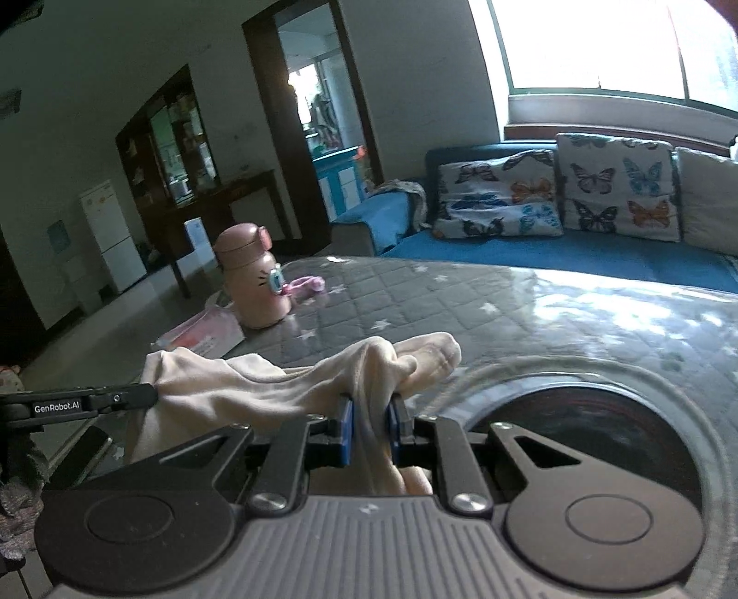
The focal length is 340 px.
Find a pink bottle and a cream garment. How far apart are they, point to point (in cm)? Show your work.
Pink bottle: pixel (254, 281), depth ≈ 47.1 cm
Cream garment: pixel (203, 396), depth ≈ 18.0 cm
Difference in the image plane ≈ 11.9 cm
Depth difference = 47.1 − 18.0 = 29.1 cm
Total distance = √(difference in the image plane² + depth difference²) = √(11.9² + 29.1²) = 31.4 cm
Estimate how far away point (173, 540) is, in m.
0.039
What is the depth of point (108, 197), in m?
3.306
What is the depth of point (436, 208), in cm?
172.0
